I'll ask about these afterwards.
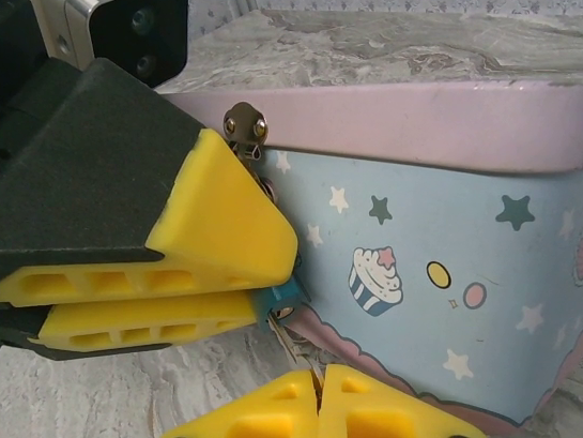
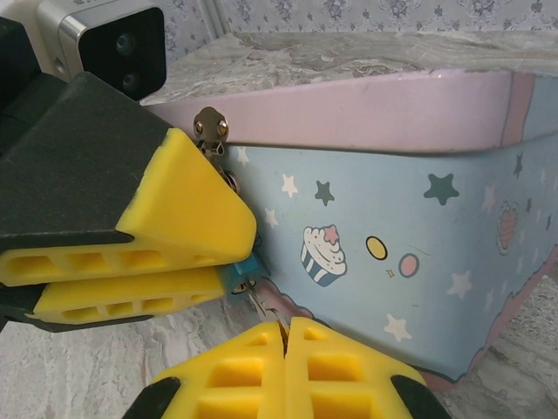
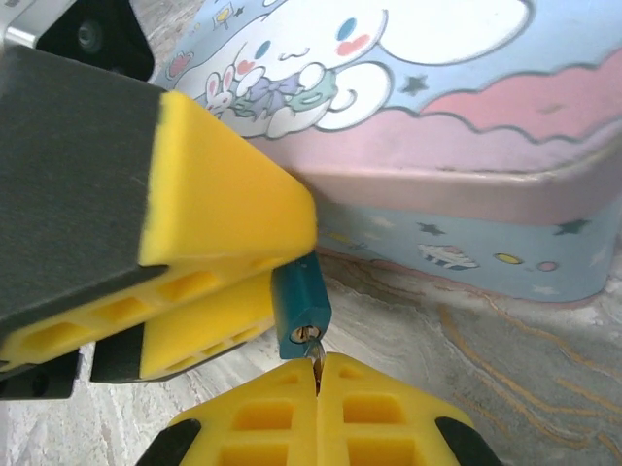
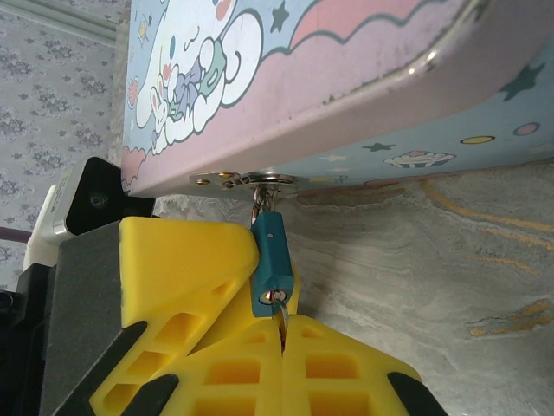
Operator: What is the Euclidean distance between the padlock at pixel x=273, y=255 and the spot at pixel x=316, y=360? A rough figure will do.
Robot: Roughly 4 cm.
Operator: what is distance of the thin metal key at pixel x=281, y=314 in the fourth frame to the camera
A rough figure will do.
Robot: Roughly 9 cm.
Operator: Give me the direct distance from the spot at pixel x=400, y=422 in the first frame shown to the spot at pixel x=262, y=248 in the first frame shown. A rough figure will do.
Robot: Roughly 5 cm.
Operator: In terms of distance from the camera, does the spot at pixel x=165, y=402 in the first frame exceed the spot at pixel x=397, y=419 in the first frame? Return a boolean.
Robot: True
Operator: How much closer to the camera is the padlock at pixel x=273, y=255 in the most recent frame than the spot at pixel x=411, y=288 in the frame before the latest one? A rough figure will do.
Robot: 4 cm.
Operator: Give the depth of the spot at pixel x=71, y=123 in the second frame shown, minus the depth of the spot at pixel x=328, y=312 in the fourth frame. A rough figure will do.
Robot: -7 cm.
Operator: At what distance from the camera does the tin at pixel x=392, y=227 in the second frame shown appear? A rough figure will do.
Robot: Roughly 8 cm.
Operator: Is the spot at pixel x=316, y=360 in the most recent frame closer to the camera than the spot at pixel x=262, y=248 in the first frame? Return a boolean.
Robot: True
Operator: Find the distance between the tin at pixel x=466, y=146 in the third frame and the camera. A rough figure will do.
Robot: Roughly 7 cm.
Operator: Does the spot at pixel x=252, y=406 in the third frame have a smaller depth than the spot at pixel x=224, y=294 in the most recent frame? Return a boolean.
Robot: True
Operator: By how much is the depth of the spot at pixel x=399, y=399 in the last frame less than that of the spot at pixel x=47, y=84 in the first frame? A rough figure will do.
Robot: 4 cm.
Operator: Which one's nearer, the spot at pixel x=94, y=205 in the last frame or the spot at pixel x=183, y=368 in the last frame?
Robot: The spot at pixel x=183, y=368 in the last frame.
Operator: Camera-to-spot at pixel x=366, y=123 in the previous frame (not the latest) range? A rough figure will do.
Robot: Roughly 8 cm.
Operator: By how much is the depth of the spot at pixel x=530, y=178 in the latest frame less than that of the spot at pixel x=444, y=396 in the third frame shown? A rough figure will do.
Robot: 3 cm.
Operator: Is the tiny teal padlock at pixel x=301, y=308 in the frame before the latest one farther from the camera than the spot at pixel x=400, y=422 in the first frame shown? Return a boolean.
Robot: True
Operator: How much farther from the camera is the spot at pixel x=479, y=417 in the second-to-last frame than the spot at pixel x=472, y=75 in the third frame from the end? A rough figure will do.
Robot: 5 cm.
